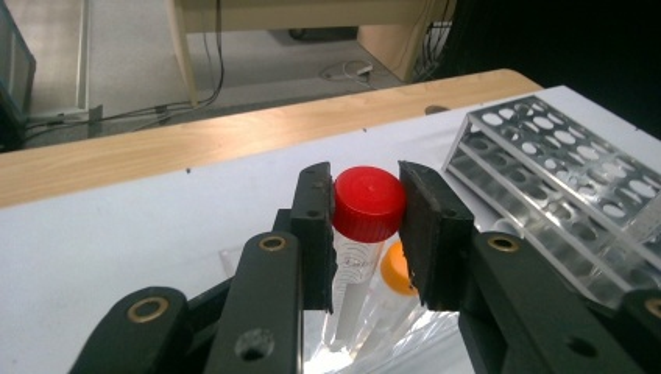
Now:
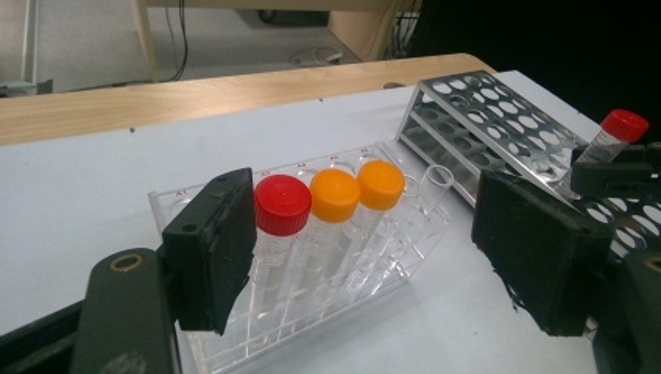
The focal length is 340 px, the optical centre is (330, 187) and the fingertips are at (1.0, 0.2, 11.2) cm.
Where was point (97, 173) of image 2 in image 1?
[160, 216]
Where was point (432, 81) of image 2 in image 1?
[482, 113]
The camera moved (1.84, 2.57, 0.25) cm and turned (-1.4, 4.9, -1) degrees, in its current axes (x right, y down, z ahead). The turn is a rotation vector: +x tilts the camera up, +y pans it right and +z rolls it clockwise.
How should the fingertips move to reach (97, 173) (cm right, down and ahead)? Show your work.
In image 1: (160, 216)
Lens distortion: small
Without the rotation = (160, 216) rotated by (1.4, -4.9, 1) degrees = (122, 205)
Disparity in y = 205 - 173 = 32 px
Pixels from centre = 205 - 187 = 18 px
Depth = (focal length * move down - pixels from centre * move ahead) / disparity = (340 * 2.57 - 18 * 0.25) / 32 = (873.8 - 4.5) / 32 = 869.3 / 32 = 27.2 cm
Right of the camera ~ -18.8 cm
Down from the camera ~ -1.1 cm
From the fingertips = (right, down, depth) - fingertips = (-18.8, -1.1, 27.2) - (1.0, 0.2, 11.2) = (-19.8, -1.3, 16.0) cm
Between the fingers? no
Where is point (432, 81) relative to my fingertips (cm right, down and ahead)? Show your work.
In image 1: (482, 113)
Lens distortion: small
Without the rotation = (482, 113) rotated by (1.4, -4.9, 1) degrees = (450, 109)
Disparity in y = 109 - 81 = 28 px
Pixels from centre = 109 - 187 = -78 px
Depth = (focal length * move down - pixels from centre * move ahead) / disparity = (340 * 2.57 - (-78) * 0.25) / 28 = (873.8 - (-19.5)) / 28 = 893.3 / 28 = 31.9 cm
Right of the camera = (x - centre x) * depth / focal length = (432 - 330) * 31.9 / 340 = 9.6 cm
Down from the camera = (y - centre y) * depth / focal length = (81 - 187) * 31.9 / 340 = -9.9 cm
From the fingertips = (right, down, depth) - fingertips = (9.6, -9.9, 31.9) - (1.0, 0.2, 11.2) = (8.6, -10.1, 20.7) cm
Between the fingers? no
